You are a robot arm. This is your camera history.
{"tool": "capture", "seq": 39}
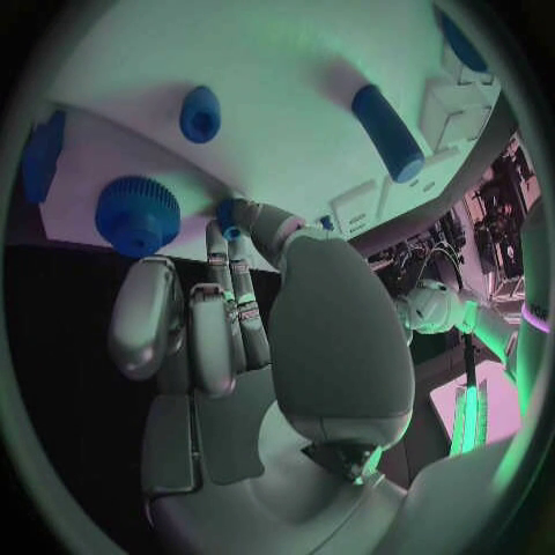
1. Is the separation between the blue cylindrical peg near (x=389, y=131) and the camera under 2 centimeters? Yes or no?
no
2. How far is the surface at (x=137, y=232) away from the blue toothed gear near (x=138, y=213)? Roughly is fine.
Somewhere around 1 centimeter.
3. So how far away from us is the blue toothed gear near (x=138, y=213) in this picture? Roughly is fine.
About 7 centimeters.
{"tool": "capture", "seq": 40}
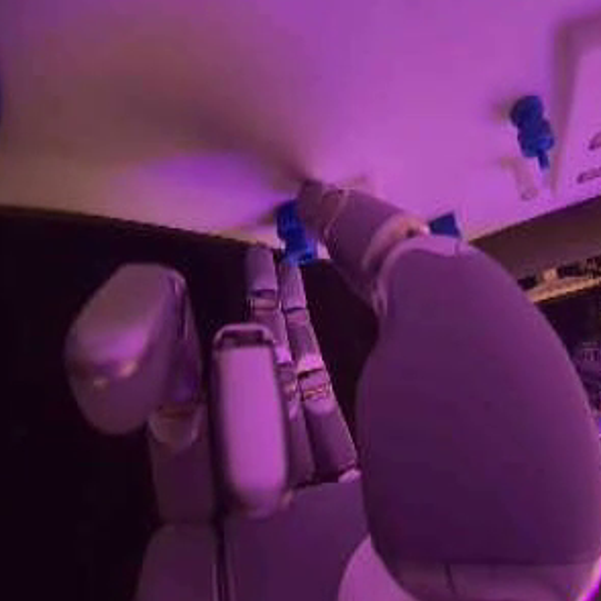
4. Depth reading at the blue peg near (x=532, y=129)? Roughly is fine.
It's about 7 centimeters away.
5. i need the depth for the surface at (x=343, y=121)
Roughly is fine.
Approximately 9 centimeters.
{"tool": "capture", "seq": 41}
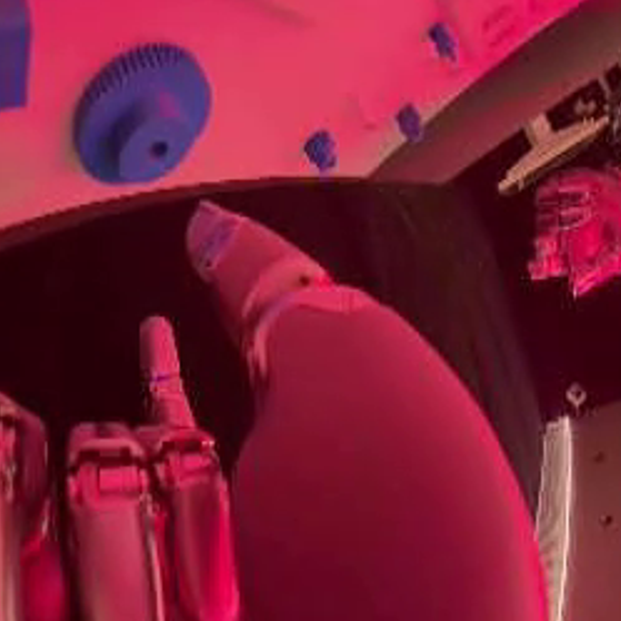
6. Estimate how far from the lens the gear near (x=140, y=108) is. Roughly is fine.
That's 12 centimeters.
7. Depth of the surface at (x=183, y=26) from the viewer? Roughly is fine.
About 11 centimeters from the camera.
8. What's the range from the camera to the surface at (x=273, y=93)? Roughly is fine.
Maybe 18 centimeters.
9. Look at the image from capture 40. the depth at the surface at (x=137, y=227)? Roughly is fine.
The camera is 12 centimeters from the surface at (x=137, y=227).
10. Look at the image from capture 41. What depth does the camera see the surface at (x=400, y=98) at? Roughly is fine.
27 centimeters, roughly.
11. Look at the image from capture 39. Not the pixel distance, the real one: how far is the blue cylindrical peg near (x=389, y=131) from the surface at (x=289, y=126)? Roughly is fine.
Just about 4 centimeters.
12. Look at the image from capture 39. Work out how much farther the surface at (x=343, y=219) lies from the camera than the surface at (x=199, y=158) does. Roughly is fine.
Approximately 11 centimeters.
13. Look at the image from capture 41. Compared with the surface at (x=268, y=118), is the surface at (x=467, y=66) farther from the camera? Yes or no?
yes
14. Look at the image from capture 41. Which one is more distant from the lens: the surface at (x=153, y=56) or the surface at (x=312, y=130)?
the surface at (x=312, y=130)
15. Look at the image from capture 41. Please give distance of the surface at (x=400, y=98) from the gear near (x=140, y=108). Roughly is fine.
Roughly 22 centimeters.
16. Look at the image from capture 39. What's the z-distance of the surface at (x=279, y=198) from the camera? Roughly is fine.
Depth: 12 centimeters.
